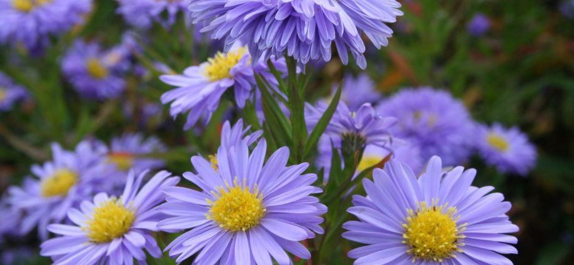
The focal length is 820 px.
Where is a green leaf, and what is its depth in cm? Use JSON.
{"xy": [322, 124], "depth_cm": 18.2}
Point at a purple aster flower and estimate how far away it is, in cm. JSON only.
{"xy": [244, 209], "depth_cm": 17.0}
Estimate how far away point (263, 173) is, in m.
0.17
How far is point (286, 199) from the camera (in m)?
0.17
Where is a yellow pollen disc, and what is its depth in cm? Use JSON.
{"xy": [433, 232], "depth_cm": 17.0}
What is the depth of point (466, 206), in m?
0.17
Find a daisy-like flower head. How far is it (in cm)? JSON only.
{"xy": [214, 83], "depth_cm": 19.8}
